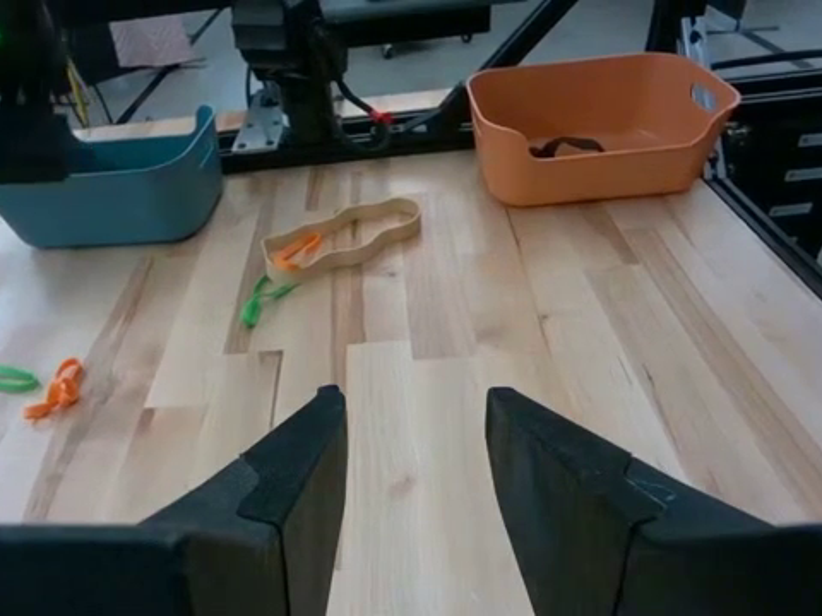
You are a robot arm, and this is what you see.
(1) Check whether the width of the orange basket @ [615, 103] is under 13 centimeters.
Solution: No.
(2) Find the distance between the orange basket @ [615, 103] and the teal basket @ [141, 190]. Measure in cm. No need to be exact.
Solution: 45 centimeters.
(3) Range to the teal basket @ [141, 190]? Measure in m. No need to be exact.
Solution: 0.45 meters.
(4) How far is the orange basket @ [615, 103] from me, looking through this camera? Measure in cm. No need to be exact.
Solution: 55 centimeters.
